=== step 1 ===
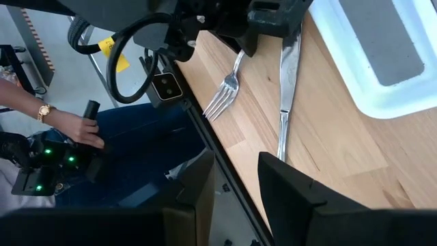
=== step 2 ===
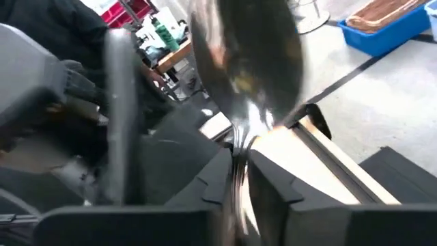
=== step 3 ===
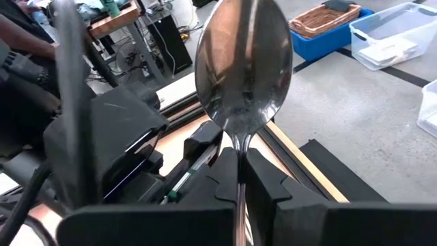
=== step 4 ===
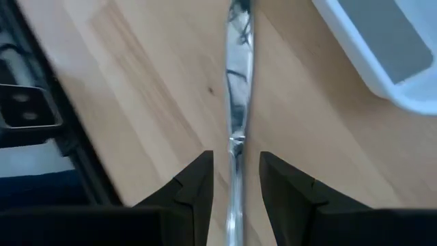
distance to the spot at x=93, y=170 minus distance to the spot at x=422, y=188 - 7 centimetres
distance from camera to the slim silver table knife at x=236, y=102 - 17 centimetres
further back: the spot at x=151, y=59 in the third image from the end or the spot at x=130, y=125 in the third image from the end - the spot at x=151, y=59 in the third image from the end
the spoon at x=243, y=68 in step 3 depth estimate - 9 centimetres
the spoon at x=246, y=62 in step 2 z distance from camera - 10 centimetres
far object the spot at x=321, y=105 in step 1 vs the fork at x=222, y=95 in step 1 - the fork at x=222, y=95 in step 1
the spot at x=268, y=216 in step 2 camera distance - 8 centimetres
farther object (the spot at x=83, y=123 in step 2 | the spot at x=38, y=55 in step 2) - the spot at x=83, y=123 in step 2
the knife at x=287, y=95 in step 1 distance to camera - 26 centimetres
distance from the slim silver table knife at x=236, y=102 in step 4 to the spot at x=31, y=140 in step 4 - 17 centimetres
